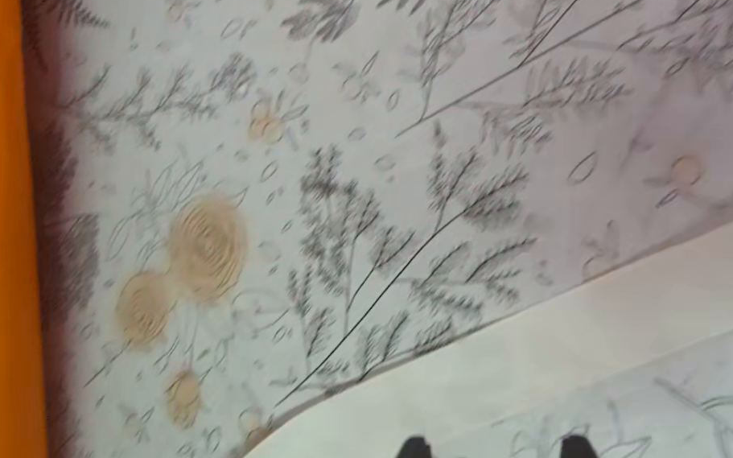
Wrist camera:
[request] Tell me the distance between the camera and point (527, 271). A rough figure will do. Reply in plain English.
[reply] The photo places point (527, 271) at a depth of 164 millimetres.
[request] Length of the straight line joining point (416, 235) and point (527, 271)? A rough figure will do. Reply in plain English.
[reply] The distance of point (416, 235) from point (527, 271) is about 40 millimetres.
[request] Determine whether point (416, 235) or point (665, 454) is closer to the camera. Reply in plain English.
[reply] Depth-wise, of point (416, 235) and point (665, 454), the nearer is point (665, 454).
[request] Compare the depth of point (77, 221) and point (296, 98). Which is farther? Reply in plain English.
[reply] Seen from the camera, of point (77, 221) and point (296, 98) the further one is point (77, 221).
[request] I'd like to know how much farther point (394, 51) is than point (578, 41) from where the camera is. A rough figure will do. Reply in plain English.
[reply] The difference in camera distance, point (394, 51) minus point (578, 41), is 36 millimetres.
